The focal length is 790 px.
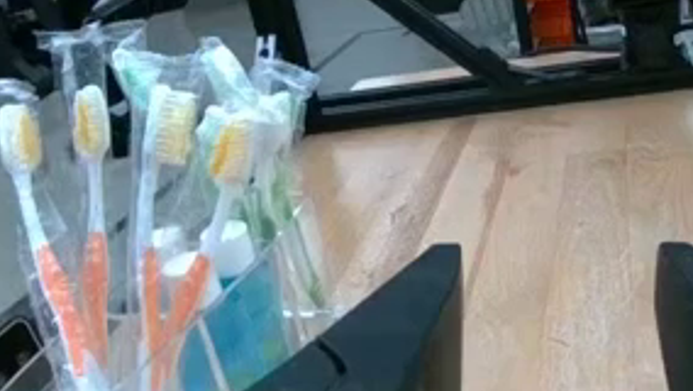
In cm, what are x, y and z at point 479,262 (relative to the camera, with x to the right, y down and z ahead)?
(8.5, 4.2, 49.8)

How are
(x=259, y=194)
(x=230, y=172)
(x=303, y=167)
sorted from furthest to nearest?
(x=303, y=167), (x=259, y=194), (x=230, y=172)

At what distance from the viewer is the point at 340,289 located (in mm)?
514

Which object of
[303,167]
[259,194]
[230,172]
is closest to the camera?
[230,172]

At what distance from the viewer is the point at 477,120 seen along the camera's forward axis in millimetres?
738

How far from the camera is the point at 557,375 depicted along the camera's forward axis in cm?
38.0

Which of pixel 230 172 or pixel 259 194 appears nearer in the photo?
pixel 230 172

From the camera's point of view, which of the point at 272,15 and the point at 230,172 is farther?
the point at 272,15

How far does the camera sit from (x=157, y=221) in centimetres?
34.9

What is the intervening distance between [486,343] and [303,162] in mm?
371

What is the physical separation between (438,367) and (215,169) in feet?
0.848

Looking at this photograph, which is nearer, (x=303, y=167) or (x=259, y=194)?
(x=259, y=194)

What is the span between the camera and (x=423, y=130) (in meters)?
0.752

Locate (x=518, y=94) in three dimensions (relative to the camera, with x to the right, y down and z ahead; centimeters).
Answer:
(16.5, -9.7, 73.7)

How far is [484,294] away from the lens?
464 mm

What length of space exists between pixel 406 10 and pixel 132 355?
48.2cm

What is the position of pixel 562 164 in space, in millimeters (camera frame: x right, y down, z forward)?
(170, -24, 602)

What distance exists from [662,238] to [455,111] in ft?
1.083

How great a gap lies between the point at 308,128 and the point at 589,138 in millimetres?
306

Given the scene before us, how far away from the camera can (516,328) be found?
422 millimetres

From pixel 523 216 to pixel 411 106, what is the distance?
0.881 feet

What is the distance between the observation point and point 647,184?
0.534 m

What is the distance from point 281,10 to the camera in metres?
0.775
